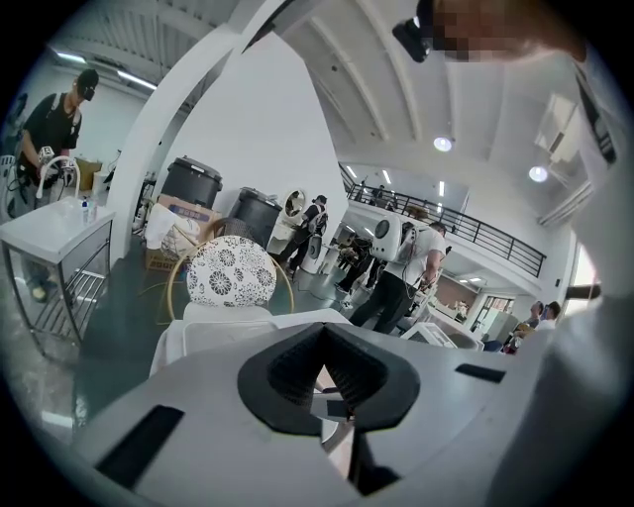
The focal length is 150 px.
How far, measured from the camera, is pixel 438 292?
20.181ft

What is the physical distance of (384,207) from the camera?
18.032ft

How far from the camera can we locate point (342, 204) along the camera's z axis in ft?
12.280

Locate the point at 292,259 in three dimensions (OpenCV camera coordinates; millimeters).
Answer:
(-484, 144, 2667)

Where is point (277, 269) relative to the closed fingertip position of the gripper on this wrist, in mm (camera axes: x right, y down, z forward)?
(-214, 35, 611)

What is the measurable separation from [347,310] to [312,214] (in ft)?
5.383

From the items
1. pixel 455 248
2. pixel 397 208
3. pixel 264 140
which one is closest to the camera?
pixel 264 140

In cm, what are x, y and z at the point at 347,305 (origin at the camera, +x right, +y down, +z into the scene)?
(46.7, 90.5, 241.6)

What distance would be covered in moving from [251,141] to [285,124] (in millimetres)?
648

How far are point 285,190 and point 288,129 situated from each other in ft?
3.358

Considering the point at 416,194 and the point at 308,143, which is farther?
the point at 416,194

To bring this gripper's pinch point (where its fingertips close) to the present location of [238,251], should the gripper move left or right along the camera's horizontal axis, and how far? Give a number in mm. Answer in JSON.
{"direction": "left", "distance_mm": 360}

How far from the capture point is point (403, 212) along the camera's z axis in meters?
4.930

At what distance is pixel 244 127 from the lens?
1.537m

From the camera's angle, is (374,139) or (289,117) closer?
(289,117)

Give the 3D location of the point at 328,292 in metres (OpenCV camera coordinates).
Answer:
(0.160, 0.732, 2.624)

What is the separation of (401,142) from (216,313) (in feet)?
23.233

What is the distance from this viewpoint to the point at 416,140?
13.846 ft

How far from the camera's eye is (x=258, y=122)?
63.52 inches

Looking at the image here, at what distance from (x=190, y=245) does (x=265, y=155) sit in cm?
196.7

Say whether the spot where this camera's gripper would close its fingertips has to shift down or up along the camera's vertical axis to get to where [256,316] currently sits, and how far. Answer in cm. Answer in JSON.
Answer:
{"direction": "down", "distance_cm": 21.8}

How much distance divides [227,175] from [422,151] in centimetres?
628.6

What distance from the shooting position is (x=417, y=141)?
13.856 ft

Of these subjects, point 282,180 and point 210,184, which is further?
point 282,180

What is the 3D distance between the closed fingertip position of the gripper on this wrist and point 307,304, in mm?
1860

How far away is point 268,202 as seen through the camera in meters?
1.617

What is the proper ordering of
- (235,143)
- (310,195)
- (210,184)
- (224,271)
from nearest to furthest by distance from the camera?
(224,271)
(210,184)
(235,143)
(310,195)
